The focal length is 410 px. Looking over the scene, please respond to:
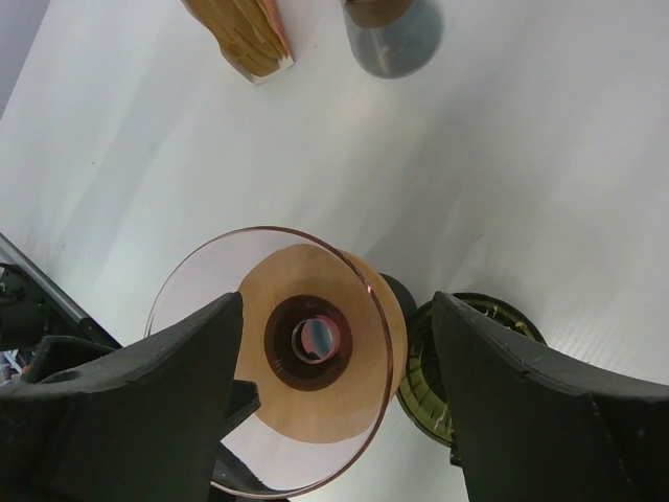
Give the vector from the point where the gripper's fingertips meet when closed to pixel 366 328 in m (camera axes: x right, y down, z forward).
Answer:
(0.017, 0.026, 0.089)

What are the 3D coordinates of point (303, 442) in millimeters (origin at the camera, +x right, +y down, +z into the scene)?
(-22, 114, 247)

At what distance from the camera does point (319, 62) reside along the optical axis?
1.393 ft

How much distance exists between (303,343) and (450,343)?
150 millimetres

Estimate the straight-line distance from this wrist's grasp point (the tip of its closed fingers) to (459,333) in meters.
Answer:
0.05

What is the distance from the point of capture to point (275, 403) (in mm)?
257

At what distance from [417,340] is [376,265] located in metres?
0.10

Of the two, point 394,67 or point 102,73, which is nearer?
point 394,67

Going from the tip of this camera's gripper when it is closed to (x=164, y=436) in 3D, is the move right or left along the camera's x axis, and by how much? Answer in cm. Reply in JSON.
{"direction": "left", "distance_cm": 3.5}

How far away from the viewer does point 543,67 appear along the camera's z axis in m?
0.34

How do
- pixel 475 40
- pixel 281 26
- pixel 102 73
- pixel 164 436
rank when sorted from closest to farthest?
pixel 164 436
pixel 475 40
pixel 281 26
pixel 102 73

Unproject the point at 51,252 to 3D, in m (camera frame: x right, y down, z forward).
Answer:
(-0.398, -0.003, 0.559)

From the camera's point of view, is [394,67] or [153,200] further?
[153,200]

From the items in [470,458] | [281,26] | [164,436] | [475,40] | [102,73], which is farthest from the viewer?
[102,73]

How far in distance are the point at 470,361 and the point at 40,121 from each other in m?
0.70

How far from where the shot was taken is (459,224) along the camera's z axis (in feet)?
1.19

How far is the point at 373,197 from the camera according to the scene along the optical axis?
1.289 feet

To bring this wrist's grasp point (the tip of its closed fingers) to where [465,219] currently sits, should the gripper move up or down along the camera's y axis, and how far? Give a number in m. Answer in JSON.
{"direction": "up", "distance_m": 0.048}

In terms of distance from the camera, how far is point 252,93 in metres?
0.45

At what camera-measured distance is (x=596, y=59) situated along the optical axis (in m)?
0.33

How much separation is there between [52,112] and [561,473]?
718 mm

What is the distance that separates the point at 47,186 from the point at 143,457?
63.8 centimetres

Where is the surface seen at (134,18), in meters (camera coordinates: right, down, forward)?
(-0.268, -0.309, 0.529)

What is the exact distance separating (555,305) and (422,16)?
0.863 ft

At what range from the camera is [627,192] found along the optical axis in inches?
12.46

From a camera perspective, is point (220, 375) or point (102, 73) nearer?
point (220, 375)

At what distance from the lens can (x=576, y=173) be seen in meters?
0.33
